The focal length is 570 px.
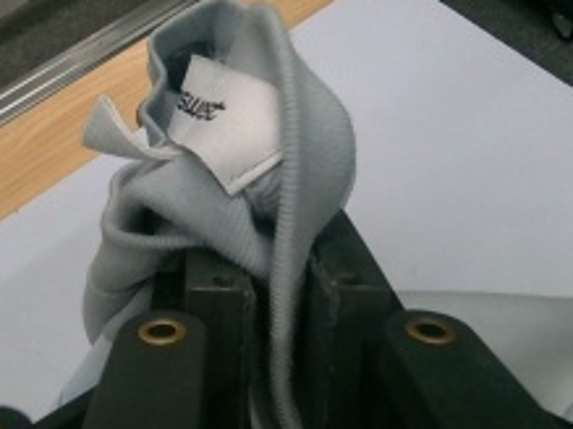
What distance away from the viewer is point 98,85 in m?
0.502

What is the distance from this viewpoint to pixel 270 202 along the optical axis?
92 mm

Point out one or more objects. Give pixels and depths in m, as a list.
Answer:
- white sewn-in label [218,119]: 0.095 m

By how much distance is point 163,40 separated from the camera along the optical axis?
0.391ft

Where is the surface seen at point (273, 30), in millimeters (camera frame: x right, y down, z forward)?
(-2, -31, 95)

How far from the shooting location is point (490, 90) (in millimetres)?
497

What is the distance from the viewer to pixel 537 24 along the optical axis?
1442 mm

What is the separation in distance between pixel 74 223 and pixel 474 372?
383 mm

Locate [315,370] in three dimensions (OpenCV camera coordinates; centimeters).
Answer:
(0.4, 2.3, 8.7)

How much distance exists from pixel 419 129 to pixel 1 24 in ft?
4.242

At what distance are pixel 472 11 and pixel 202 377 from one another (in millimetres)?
1554

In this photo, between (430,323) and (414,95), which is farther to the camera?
(414,95)

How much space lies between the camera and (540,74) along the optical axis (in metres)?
0.511

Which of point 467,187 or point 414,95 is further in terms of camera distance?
point 414,95

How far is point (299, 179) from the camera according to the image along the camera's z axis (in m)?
0.089

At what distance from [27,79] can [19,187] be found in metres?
0.972

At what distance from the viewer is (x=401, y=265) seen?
0.411 metres
